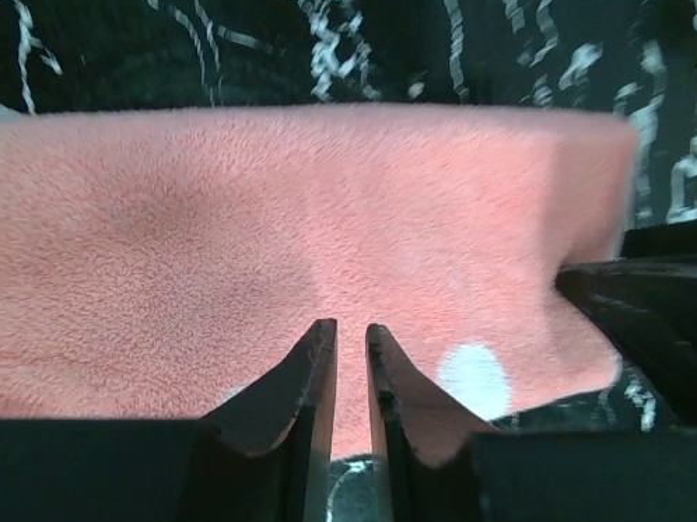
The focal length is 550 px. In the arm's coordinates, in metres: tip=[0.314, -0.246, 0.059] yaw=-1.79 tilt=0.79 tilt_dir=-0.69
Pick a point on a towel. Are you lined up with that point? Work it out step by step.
Towel: pixel (111, 263)
Going straight down, the gripper lands at: (308, 309)
Gap right in the image ≈ -0.058 m
Gap up in the image ≈ 0.019 m
Image right, in the arm's axes = (cos(yaw), sin(yaw)) = (cos(-1.79), sin(-1.79)) = (-0.217, -0.976)
Image up, in the arm's axes = (-sin(yaw), cos(yaw)) = (0.976, -0.217)
Move = gap right × image right + gap up × image up = -0.058 × (-0.217, -0.976) + 0.019 × (0.976, -0.217) = (0.031, 0.052) m
Goal = tip + move = (0.314, -0.246) + (0.031, 0.052) = (0.345, -0.194) m
Distance to move = √(0.031² + 0.052²) = 0.061 m
Lined up (within 0.02 m)? 0.061 ≥ 0.02, so no
